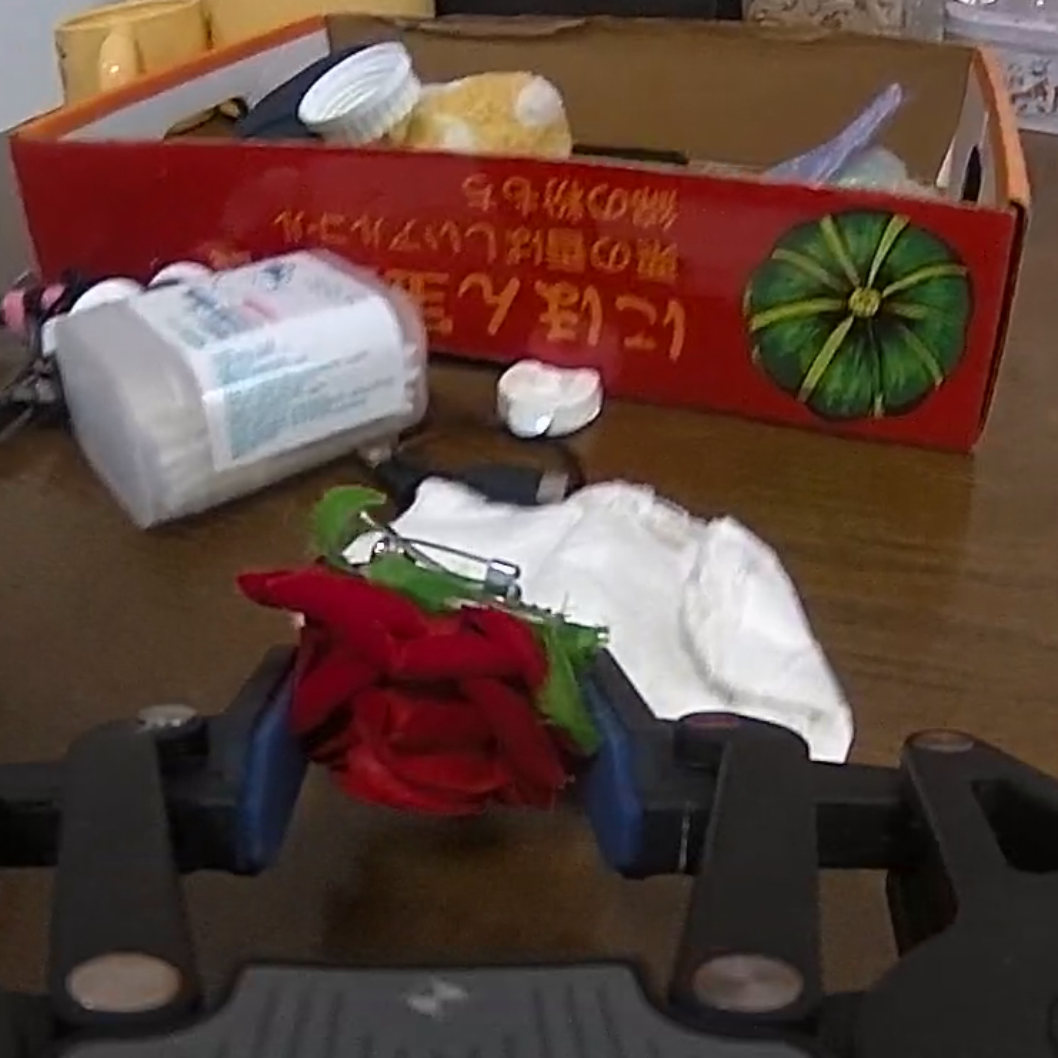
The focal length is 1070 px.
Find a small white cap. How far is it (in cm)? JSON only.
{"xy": [550, 399], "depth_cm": 28.6}
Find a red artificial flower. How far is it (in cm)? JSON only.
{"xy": [411, 677], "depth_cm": 12.3}
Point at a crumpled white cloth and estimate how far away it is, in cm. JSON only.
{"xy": [654, 577], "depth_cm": 21.8}
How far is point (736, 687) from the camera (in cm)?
18.6
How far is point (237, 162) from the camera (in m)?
0.310
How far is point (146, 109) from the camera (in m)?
0.412
